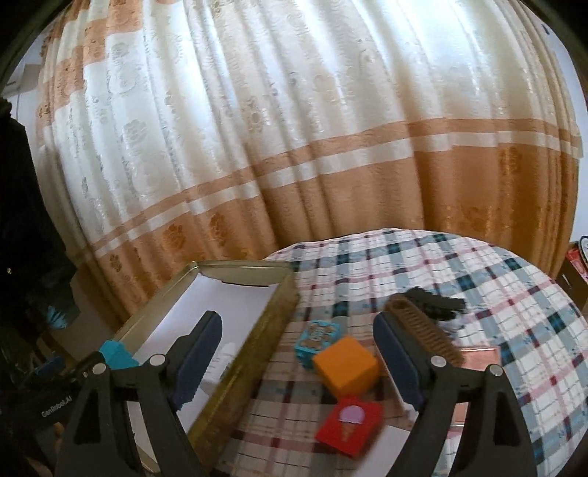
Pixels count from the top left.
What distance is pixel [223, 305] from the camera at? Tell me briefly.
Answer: Looks like 31 cm.
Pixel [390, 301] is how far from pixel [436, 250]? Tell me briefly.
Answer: About 15 cm.
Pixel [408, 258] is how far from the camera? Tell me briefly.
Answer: 30 cm, roughly.
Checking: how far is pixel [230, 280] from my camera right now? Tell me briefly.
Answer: Its depth is about 36 cm.
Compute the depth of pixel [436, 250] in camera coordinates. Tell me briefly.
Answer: The depth is 28 cm.
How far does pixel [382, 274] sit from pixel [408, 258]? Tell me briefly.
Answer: It comes to 5 cm.
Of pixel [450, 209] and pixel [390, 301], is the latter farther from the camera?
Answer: no
